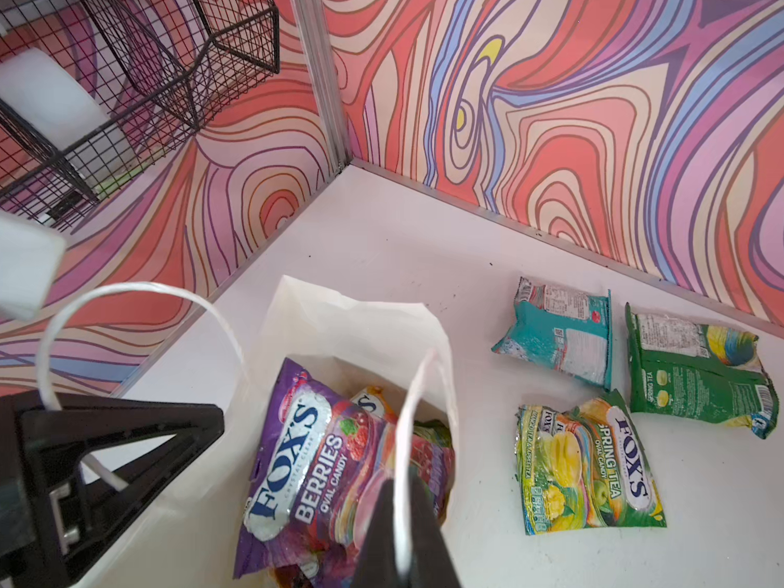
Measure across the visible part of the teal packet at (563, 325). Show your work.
Actual size ≈ 13.1 cm
Edge pixels: (514, 309), (611, 341)
Apparent size = sqrt((611 - 514)^2 + (341 - 309)^2) = 102 px
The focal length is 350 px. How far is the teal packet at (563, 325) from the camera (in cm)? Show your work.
Distance = focal length * actual size / apparent size = 350 * 13.1 / 102 = 45.0 cm
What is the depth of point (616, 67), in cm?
41.5
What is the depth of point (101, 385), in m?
0.545
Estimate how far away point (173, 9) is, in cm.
41.6
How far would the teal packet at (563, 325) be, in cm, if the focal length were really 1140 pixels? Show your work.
Distance = focal length * actual size / apparent size = 1140 * 13.1 / 102 = 146.4 cm
